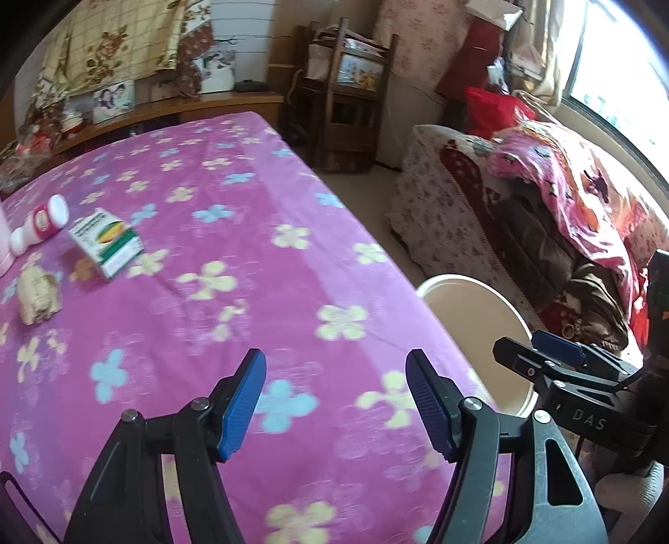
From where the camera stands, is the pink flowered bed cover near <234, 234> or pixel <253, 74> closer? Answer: the pink flowered bed cover near <234, 234>
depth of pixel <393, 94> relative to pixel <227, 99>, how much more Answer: ~22.6 cm
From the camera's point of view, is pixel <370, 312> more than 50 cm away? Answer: no
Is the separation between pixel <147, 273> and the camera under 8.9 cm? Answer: no
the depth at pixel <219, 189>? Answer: ~28.9 cm
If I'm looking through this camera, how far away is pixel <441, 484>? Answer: ~12.5 cm
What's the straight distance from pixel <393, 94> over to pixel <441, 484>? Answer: ~167.7 cm
